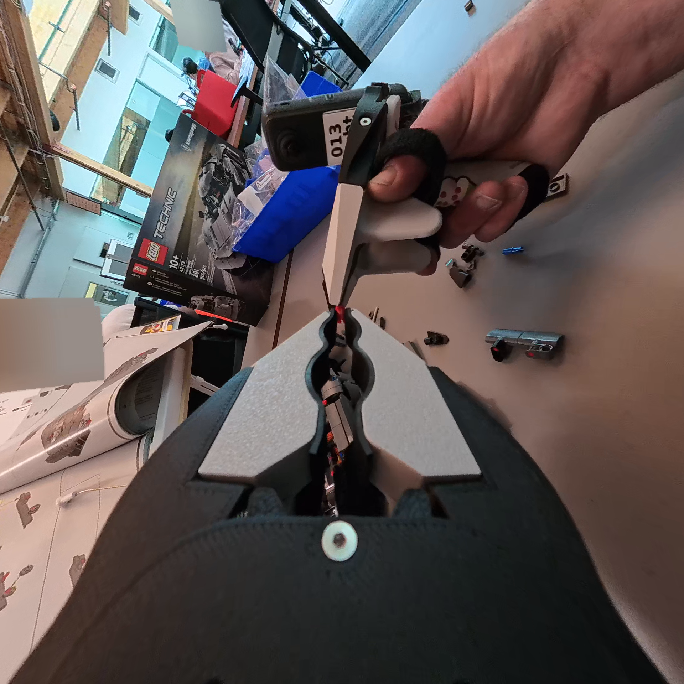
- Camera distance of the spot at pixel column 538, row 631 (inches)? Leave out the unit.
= 1.6
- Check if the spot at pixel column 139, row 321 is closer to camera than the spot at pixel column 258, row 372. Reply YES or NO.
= NO.
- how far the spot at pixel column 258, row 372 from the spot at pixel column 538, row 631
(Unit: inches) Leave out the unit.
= 3.2
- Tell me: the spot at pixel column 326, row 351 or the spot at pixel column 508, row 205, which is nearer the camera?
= spot at pixel column 326, row 351
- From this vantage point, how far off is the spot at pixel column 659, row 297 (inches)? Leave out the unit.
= 6.6
